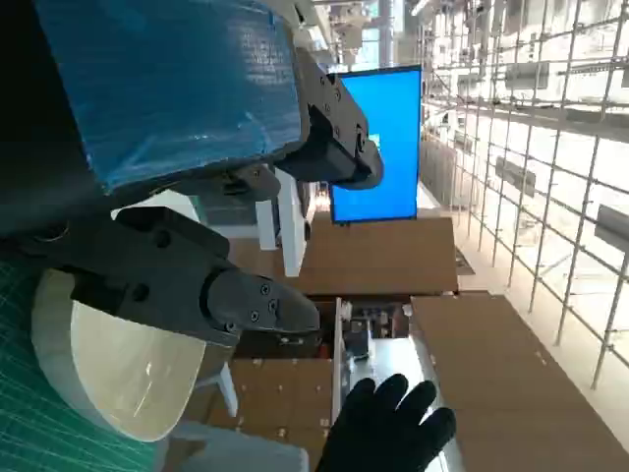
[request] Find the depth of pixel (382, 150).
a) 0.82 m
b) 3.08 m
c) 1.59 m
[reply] c
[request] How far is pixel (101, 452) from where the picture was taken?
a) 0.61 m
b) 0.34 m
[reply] b
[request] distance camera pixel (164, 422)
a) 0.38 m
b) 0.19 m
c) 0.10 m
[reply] a
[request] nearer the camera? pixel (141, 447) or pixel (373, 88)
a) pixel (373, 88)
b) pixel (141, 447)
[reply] b
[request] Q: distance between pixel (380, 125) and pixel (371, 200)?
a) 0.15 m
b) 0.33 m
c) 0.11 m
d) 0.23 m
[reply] b
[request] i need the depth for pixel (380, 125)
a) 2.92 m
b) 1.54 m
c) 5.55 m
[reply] b
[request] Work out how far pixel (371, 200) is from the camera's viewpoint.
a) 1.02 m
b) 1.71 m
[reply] b
